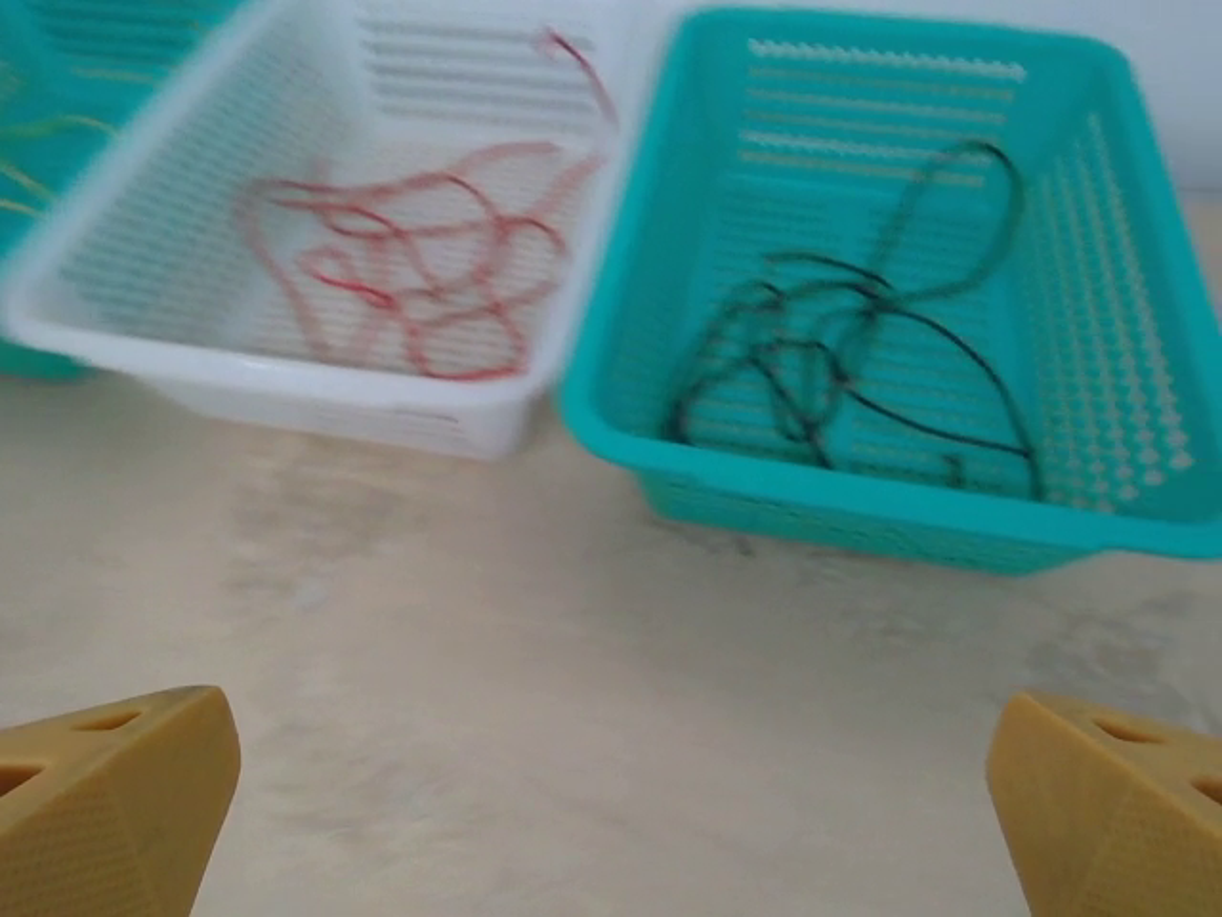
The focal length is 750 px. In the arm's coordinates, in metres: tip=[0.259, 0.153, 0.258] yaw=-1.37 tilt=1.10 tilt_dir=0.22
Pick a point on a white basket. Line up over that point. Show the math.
White basket: at (142, 281)
Where the gripper would land: (632, 910)
Error right in the image ≈ -0.257 m
Error up in the image ≈ 0.276 m
Image right, in the arm's axes = (cos(yaw), sin(yaw)) = (cos(-1.37), sin(-1.37)) = (0.199, -0.980)
Image up, in the arm's axes = (-sin(yaw), cos(yaw)) = (0.980, 0.199)
Move = error right * image right + error up * image up = -0.257 * (0.199, -0.980) + 0.276 * (0.980, 0.199) = (0.219, 0.307) m
Goal = tip + move = (0.259, 0.153) + (0.219, 0.307) = (0.478, 0.460) m
Distance to move = sqrt(0.219^2 + 0.307^2) = 0.377 m
Lined up before moving (within 0.02 m)? 0.377 >= 0.02, so no
